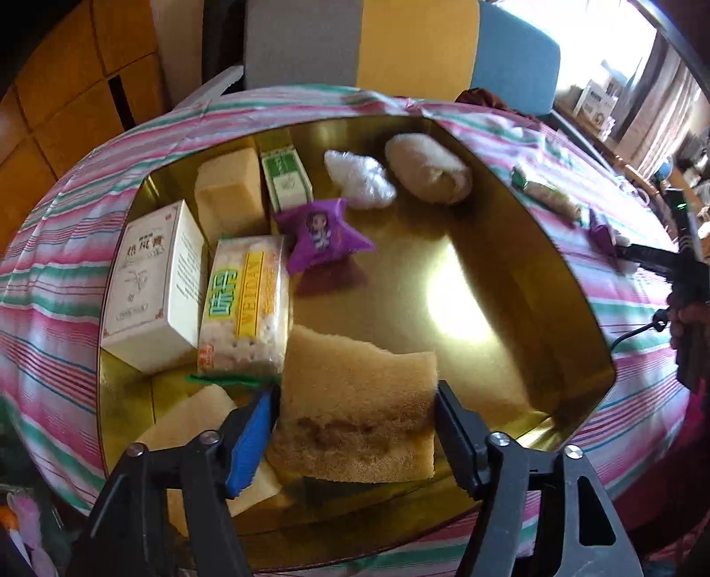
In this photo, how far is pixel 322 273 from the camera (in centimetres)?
18.4

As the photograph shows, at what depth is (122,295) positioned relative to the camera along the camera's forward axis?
0.360ft

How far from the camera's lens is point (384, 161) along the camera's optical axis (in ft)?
0.777

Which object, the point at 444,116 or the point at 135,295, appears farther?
the point at 444,116

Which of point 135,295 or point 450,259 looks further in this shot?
point 450,259

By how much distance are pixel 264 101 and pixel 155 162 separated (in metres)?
0.191

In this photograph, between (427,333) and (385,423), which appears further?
(427,333)

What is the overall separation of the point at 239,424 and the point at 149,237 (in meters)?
0.132

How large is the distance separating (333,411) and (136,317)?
107 mm

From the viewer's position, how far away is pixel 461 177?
0.185 m

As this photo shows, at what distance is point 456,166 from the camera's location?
184mm

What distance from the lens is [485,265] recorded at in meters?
0.194

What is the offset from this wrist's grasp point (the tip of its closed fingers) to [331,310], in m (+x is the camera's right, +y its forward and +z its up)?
(-0.013, 0.042, 0.035)

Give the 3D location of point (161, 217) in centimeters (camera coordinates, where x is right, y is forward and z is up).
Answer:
(-12.4, 13.8, 6.1)

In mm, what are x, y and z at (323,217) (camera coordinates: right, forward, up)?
(-18, 161, 57)

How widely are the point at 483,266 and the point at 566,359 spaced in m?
0.096

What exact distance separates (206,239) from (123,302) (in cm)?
8.8

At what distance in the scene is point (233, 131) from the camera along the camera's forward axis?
0.284m

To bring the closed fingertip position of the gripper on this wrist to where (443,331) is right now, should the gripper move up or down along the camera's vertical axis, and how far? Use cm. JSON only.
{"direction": "up", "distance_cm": 2.2}

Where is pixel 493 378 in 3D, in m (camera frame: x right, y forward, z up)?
(0.091, 0.155, -0.044)

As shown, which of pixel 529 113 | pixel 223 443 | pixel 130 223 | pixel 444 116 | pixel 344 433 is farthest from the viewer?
pixel 529 113

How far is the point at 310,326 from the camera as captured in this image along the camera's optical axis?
0.546ft

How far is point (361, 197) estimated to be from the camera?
0.194 meters

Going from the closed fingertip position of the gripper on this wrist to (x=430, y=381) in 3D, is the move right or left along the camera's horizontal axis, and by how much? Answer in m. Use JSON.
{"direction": "right", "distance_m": 0.032}

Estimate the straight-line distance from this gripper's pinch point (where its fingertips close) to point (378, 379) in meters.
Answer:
0.028

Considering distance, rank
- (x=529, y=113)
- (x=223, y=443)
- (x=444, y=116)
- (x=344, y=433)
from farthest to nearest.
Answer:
(x=529, y=113)
(x=444, y=116)
(x=344, y=433)
(x=223, y=443)

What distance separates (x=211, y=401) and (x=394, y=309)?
12.0 centimetres
